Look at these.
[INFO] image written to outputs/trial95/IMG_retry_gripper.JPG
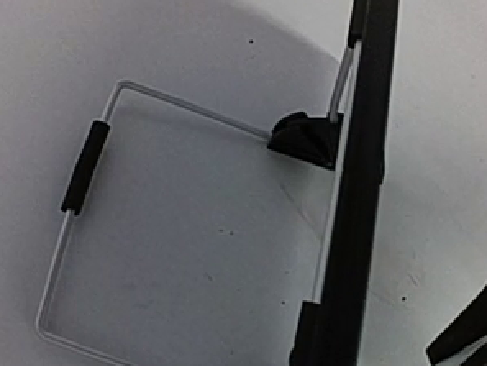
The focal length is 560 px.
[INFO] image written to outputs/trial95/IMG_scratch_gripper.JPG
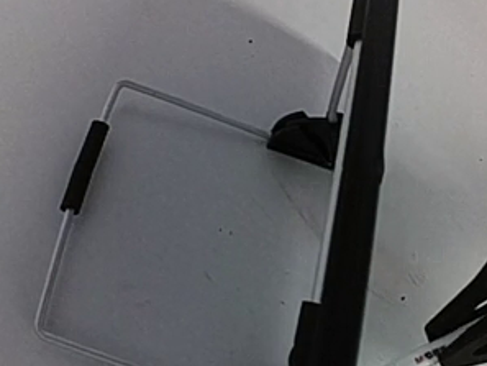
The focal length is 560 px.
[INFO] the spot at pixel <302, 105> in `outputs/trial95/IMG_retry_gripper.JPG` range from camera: 366 millimeters
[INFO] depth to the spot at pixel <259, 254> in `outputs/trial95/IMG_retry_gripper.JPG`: 308 millimeters
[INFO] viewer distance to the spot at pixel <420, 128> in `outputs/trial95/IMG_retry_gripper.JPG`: 387 millimeters
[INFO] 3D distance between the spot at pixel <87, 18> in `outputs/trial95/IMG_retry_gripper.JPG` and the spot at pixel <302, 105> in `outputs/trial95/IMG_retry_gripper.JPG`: 154 millimeters
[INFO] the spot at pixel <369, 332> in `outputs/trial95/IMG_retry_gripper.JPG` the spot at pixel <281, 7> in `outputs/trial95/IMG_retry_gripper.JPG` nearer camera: the spot at pixel <369, 332> in `outputs/trial95/IMG_retry_gripper.JPG`
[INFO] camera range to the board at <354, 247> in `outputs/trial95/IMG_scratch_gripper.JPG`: 74 millimeters
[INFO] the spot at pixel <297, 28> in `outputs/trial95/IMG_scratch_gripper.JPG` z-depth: 399 millimeters
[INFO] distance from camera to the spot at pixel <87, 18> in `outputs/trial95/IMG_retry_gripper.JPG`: 353 millimeters
